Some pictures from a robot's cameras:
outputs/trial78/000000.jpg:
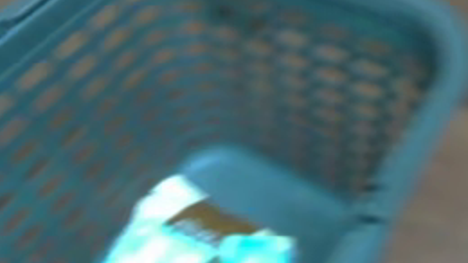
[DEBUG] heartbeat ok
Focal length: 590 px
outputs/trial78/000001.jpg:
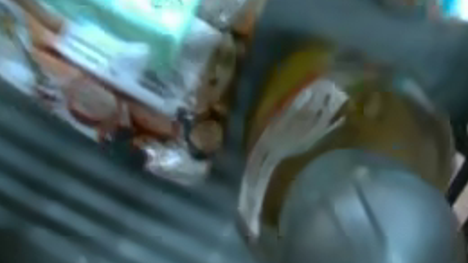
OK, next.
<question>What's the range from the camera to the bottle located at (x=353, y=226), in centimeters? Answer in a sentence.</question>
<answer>The bottle located at (x=353, y=226) is at a depth of 10.4 centimetres.</answer>
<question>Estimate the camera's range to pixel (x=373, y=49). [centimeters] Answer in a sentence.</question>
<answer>The picture puts pixel (x=373, y=49) at a depth of 28.0 centimetres.</answer>
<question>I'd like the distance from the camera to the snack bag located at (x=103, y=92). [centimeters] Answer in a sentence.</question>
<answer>The camera sees the snack bag located at (x=103, y=92) at a depth of 26.7 centimetres.</answer>
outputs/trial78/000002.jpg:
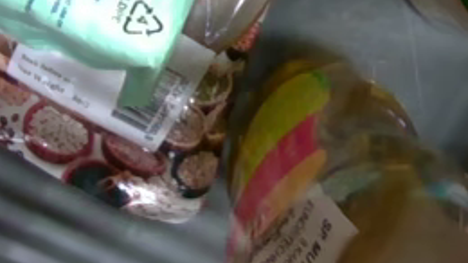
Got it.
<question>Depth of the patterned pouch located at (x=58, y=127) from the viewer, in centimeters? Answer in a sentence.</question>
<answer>The range from the camera to the patterned pouch located at (x=58, y=127) is 22.0 centimetres.</answer>
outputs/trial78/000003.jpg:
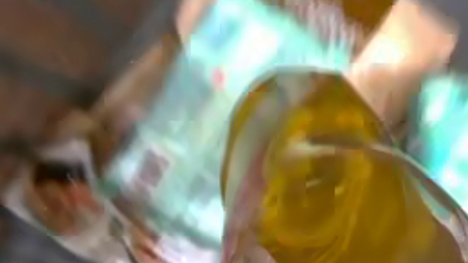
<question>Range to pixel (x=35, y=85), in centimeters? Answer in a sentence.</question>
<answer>Pixel (x=35, y=85) lies at roughly 28.8 centimetres from the camera.</answer>
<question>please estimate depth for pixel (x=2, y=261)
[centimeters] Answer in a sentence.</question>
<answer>Pixel (x=2, y=261) appears at a camera distance of 36.0 centimetres.</answer>
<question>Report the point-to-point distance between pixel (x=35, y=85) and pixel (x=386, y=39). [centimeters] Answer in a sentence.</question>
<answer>The straight-line distance between pixel (x=35, y=85) and pixel (x=386, y=39) is 19.0 centimetres.</answer>
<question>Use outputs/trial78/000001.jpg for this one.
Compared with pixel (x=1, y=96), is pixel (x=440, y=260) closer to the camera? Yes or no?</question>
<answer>Yes.</answer>
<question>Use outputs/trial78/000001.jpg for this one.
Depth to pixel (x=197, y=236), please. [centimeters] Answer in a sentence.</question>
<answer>The camera sees pixel (x=197, y=236) at a depth of 30.0 centimetres.</answer>
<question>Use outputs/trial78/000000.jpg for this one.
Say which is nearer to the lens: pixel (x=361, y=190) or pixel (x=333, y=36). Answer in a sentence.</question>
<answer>Of pixel (x=361, y=190) and pixel (x=333, y=36), the lower depth value goes to pixel (x=333, y=36).</answer>
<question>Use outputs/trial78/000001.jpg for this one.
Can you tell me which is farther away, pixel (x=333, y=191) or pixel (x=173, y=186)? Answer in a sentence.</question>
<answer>Of the two, pixel (x=333, y=191) and pixel (x=173, y=186), the farther is pixel (x=173, y=186).</answer>
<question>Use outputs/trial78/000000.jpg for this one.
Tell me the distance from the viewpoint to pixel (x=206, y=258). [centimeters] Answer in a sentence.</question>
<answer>The distance from the camera to pixel (x=206, y=258) is 52.3 centimetres.</answer>
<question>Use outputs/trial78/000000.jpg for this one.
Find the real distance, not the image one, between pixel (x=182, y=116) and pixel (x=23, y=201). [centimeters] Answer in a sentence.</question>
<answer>Between pixel (x=182, y=116) and pixel (x=23, y=201), the distance is 17.1 centimetres.</answer>
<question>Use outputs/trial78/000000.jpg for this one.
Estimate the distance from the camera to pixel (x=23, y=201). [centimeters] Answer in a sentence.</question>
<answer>Along the camera's viewing axis, pixel (x=23, y=201) is 48.3 centimetres out.</answer>
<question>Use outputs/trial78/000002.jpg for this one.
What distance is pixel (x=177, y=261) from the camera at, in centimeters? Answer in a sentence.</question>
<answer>Looking through the camera, pixel (x=177, y=261) is about 25.7 centimetres away.</answer>
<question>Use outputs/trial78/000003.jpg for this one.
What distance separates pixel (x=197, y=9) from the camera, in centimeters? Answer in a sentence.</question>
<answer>The camera is separated from pixel (x=197, y=9) by 31.6 centimetres.</answer>
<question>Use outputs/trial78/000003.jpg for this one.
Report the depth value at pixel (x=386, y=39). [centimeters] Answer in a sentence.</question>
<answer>Pixel (x=386, y=39) appears at a camera distance of 33.7 centimetres.</answer>
